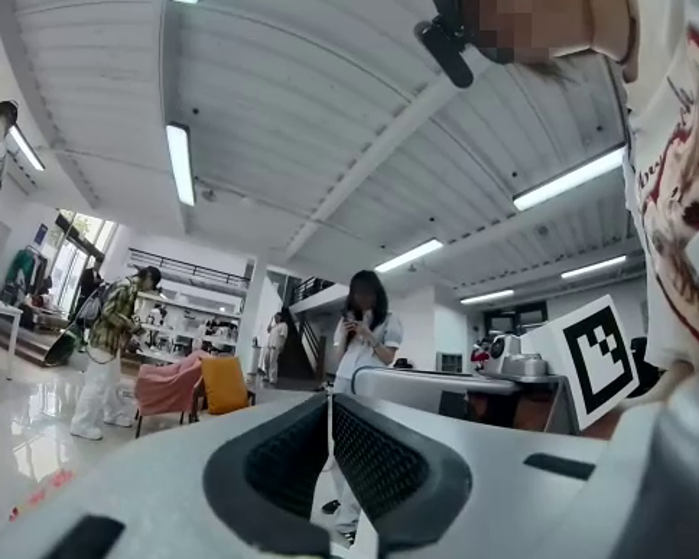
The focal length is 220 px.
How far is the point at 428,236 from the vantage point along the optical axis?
10.904 ft

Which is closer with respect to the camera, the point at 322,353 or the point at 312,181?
the point at 312,181

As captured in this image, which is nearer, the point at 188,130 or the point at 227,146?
the point at 188,130

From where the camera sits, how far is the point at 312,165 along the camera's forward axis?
7.273ft

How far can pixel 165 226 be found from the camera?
10.359 ft

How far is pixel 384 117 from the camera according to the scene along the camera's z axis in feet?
5.44

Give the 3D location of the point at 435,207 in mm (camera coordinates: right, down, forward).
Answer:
(1106, -926, 2676)

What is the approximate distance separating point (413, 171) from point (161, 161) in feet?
9.75

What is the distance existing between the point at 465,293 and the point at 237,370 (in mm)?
5196

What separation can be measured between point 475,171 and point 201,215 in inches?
154.50

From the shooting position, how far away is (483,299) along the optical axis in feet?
14.96

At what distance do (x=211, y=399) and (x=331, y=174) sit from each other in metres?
2.48

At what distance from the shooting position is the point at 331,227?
313.8 centimetres

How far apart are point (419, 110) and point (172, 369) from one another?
3.10 meters

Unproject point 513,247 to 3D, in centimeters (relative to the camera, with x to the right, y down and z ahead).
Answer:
(279.4, -55.8, 329.5)

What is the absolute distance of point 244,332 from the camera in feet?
10.61

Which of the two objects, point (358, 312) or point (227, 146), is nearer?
point (358, 312)

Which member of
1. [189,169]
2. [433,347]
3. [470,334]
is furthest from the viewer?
[470,334]

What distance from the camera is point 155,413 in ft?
3.98

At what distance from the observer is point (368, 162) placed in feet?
6.37

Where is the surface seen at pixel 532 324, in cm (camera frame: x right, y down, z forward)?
(490.8, 113.2, 492.4)

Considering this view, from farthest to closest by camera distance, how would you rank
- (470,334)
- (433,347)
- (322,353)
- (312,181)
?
(322,353) → (470,334) → (433,347) → (312,181)

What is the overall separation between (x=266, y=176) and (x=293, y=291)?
4.77 m
